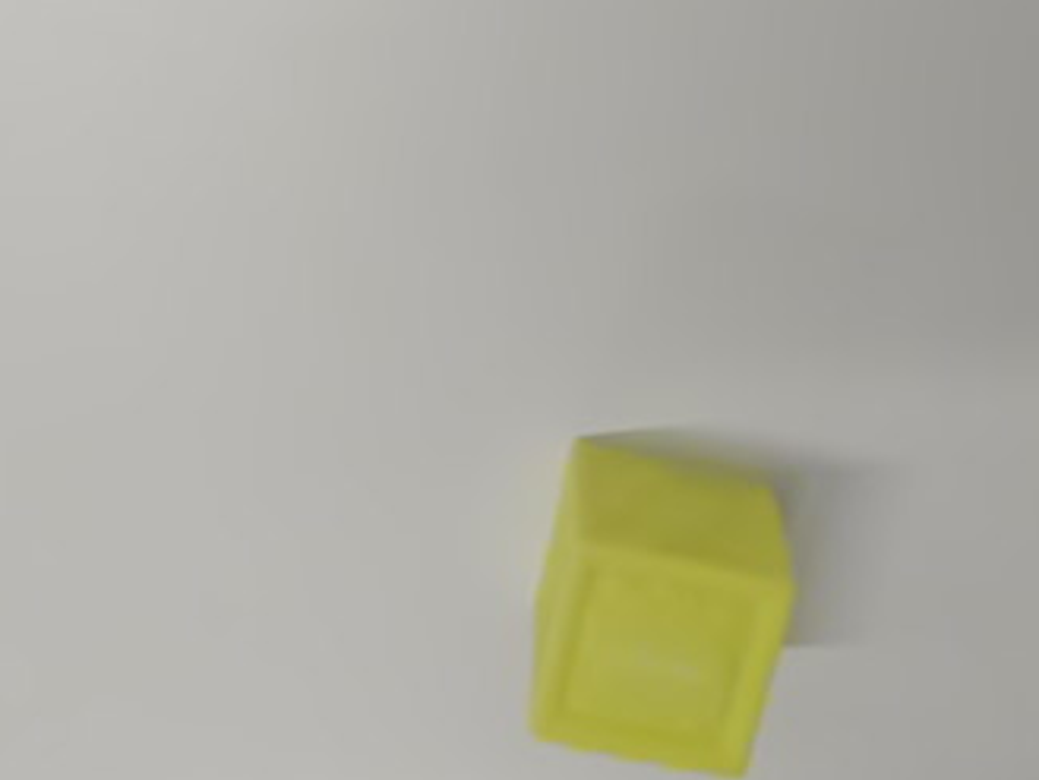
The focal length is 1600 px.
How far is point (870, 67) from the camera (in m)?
0.395
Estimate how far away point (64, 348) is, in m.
0.423
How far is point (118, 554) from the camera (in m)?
0.440
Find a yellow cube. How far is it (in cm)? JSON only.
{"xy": [667, 588], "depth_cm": 38.1}
